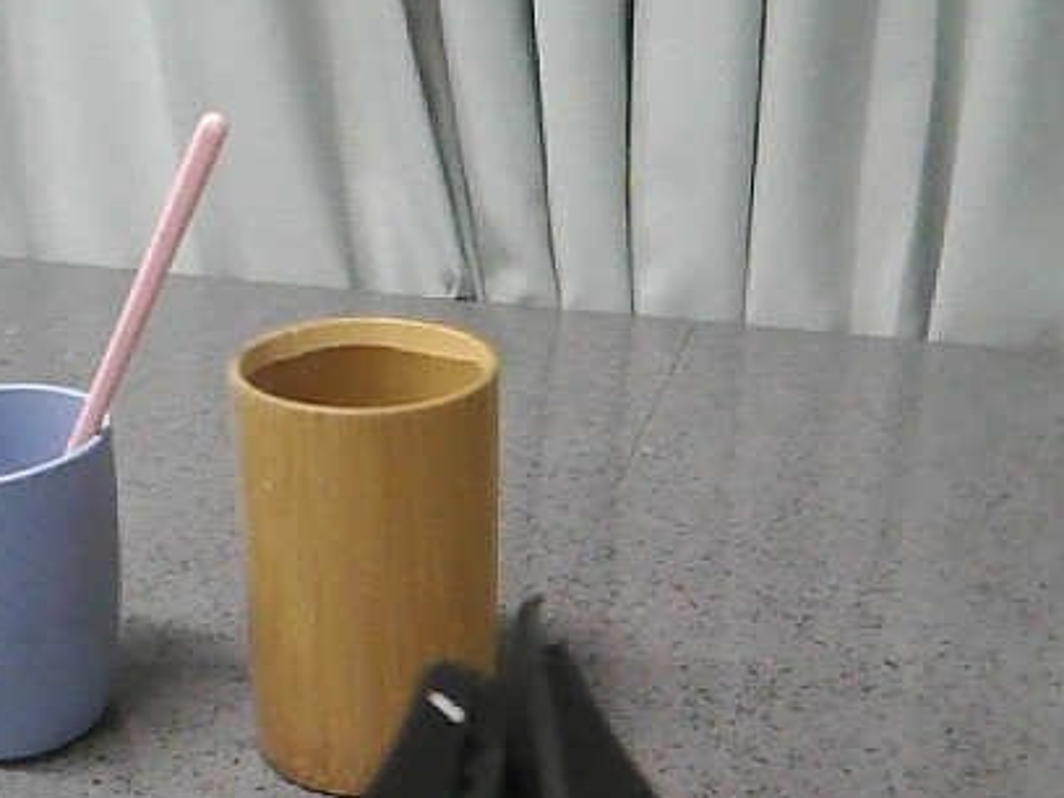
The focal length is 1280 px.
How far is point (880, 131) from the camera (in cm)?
75.5
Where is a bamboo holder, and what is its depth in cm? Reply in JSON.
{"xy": [366, 415], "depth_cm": 34.1}
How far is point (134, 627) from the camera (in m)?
0.489
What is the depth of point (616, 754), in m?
0.093
